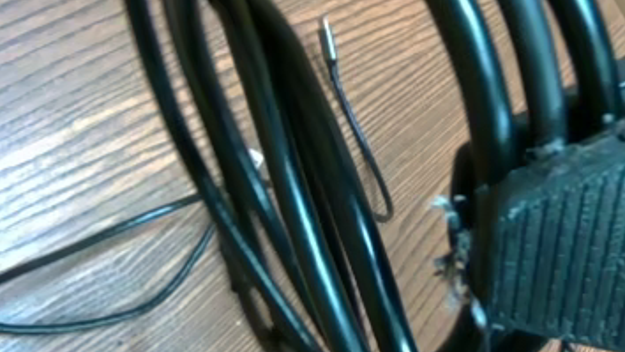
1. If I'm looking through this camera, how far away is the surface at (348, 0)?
Around 461 millimetres.
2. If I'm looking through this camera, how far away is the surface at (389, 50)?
Around 466 millimetres.
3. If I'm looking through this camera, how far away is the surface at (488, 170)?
Around 57 millimetres.
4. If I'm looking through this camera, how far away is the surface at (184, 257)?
Around 342 millimetres.
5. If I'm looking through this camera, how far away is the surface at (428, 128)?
Around 462 millimetres.
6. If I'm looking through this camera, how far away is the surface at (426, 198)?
Around 438 millimetres.
